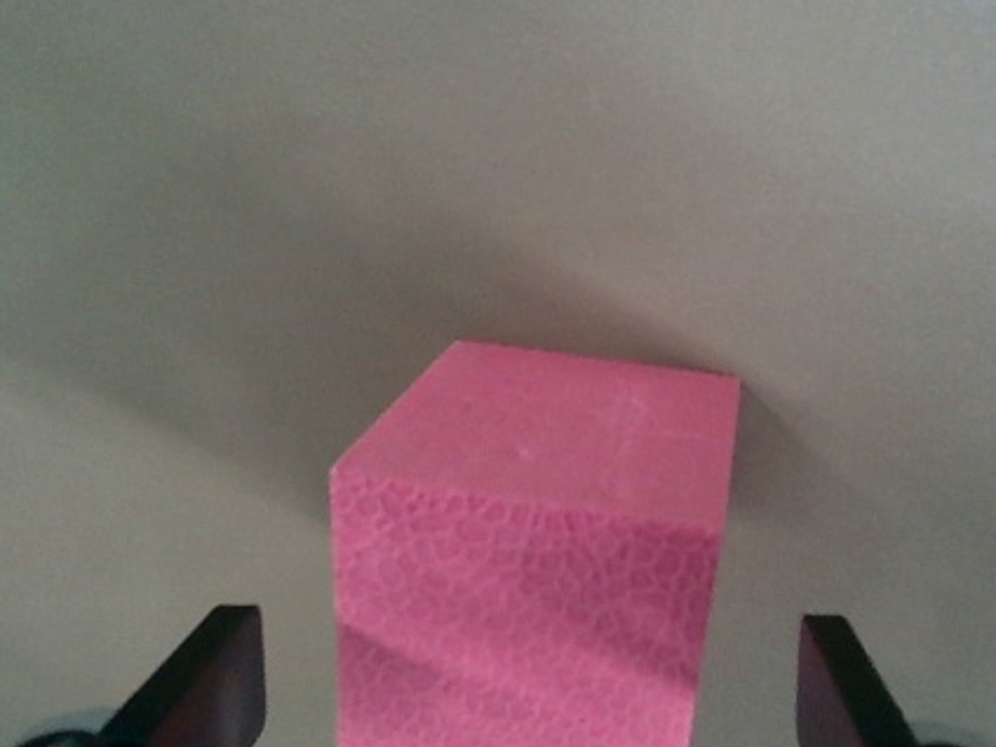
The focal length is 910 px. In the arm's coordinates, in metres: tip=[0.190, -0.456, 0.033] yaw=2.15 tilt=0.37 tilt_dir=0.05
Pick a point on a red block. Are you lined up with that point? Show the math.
Red block: at (534, 600)
Spot straight below the gripper: (532, 659)
Error right in the picture ≈ 0.006 m
Error up in the picture ≈ 0.029 m
Picture right, in the arm's axes = (cos(yaw), sin(yaw)) = (cos(2.15), sin(2.15)) = (-0.547, 0.837)
Picture up, in the arm's axes = (-sin(yaw), cos(yaw)) = (-0.837, -0.547)
Move = error right × picture right + error up × picture up = 0.006 × (-0.547, 0.837) + 0.029 × (-0.837, -0.547) = (-0.028, -0.011) m
Target = tip + move = (0.190, -0.456) + (-0.028, -0.011) = (0.162, -0.467) m
Length of the move = √((-0.028)² + (-0.011)²) = 0.030 m
Lined up (within 0.02 m)? 0.030 ≥ 0.02, so no
